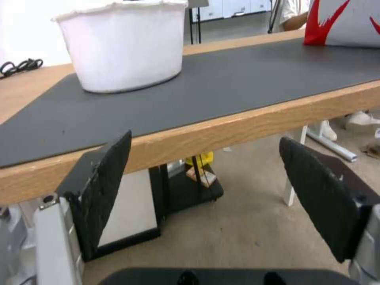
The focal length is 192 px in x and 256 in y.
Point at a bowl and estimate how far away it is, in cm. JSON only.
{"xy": [122, 48], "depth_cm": 28.0}
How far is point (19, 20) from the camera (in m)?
0.65
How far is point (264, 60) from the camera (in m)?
0.41
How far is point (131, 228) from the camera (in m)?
1.06
